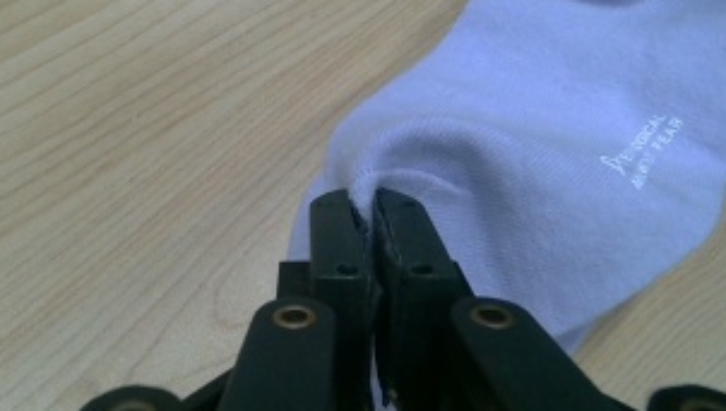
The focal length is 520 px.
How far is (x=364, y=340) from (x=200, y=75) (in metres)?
0.117

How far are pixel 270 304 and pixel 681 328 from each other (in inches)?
5.08

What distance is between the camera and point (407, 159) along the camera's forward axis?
0.114 meters

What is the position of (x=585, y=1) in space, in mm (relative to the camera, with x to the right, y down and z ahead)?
(74, -69, 183)

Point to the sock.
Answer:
(568, 133)

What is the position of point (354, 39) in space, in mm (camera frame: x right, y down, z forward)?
(-3, -57, 179)

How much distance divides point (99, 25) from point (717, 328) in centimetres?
20.9

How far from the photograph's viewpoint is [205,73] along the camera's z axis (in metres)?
0.165

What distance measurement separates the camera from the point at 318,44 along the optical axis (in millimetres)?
176

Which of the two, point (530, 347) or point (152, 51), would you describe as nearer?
point (530, 347)

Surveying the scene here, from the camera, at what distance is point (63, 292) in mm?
131

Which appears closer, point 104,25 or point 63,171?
point 63,171

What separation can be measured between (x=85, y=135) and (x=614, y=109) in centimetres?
16.0

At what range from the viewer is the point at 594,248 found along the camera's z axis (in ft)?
0.413

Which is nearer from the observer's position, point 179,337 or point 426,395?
point 426,395

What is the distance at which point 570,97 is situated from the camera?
168mm

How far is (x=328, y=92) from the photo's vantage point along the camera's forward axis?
6.63 inches

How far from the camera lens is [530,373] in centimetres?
6.3
